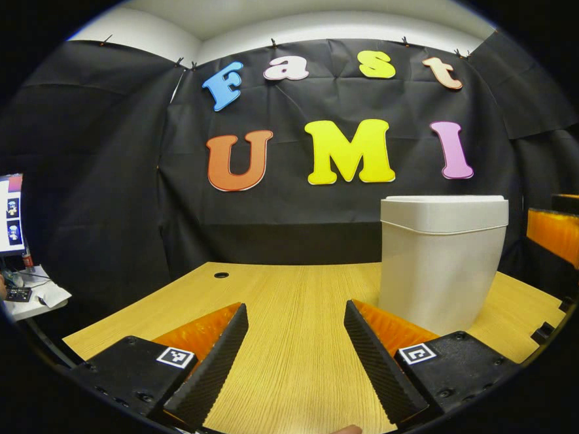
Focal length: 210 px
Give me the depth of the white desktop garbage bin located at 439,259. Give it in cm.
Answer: Roughly 19.9cm
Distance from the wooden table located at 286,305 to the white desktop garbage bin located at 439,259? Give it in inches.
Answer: Roughly 13.7in
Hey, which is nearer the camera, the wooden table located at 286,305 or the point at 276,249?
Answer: The wooden table located at 286,305
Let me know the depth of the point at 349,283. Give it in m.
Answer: Roughly 0.528m
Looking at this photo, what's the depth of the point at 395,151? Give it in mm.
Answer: Roughly 659mm
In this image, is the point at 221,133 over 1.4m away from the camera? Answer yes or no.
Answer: No
